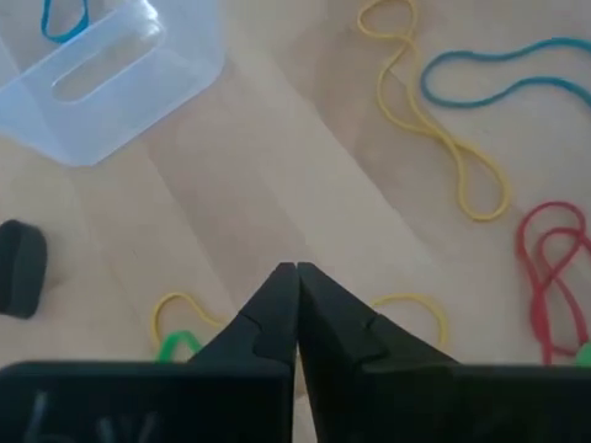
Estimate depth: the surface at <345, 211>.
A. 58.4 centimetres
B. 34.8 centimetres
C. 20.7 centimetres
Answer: C. 20.7 centimetres
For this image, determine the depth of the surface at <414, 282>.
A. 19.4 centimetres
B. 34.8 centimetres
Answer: A. 19.4 centimetres
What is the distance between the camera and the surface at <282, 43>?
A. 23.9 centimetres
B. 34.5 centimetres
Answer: A. 23.9 centimetres
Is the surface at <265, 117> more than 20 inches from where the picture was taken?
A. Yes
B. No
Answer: B. No
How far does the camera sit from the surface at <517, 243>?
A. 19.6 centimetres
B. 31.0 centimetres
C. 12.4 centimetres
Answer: A. 19.6 centimetres
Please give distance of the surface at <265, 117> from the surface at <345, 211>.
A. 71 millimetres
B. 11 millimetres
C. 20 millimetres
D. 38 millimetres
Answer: A. 71 millimetres
